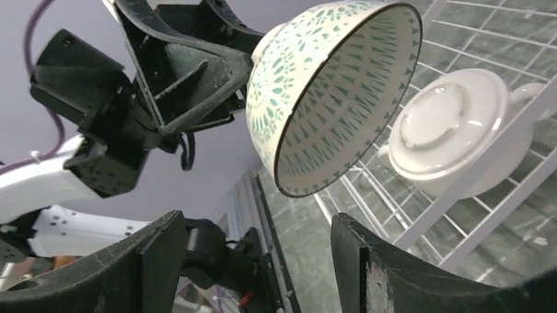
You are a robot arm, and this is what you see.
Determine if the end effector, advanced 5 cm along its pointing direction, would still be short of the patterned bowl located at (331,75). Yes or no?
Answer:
yes
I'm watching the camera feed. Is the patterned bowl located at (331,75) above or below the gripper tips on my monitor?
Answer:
above
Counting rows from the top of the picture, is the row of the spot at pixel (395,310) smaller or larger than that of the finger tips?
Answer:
larger
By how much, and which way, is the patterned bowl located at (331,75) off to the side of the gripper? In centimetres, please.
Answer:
4.2 cm to the right
